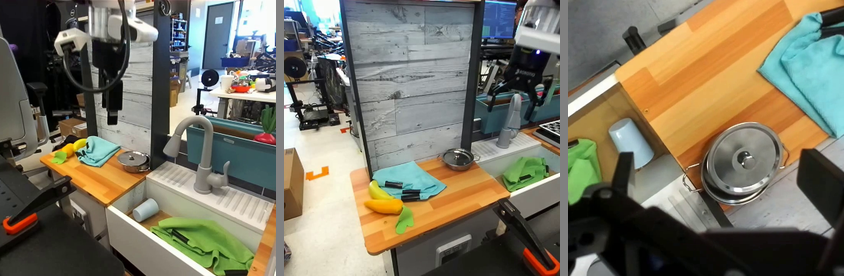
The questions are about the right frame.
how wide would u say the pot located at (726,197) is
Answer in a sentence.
Width-wise, the pot located at (726,197) comes in at 0.114 m.
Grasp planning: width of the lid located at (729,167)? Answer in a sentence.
The lid located at (729,167) is approximately 0.096 m in width.
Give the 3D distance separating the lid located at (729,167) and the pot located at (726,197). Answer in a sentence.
Between the lid located at (729,167) and the pot located at (726,197), the distance is 0.043 m.
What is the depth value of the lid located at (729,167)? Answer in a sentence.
Relative to the camera, the lid located at (729,167) sits at a depth of 0.380 m.
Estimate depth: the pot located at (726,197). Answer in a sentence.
Along the camera's viewing axis, the pot located at (726,197) is 0.392 m out.
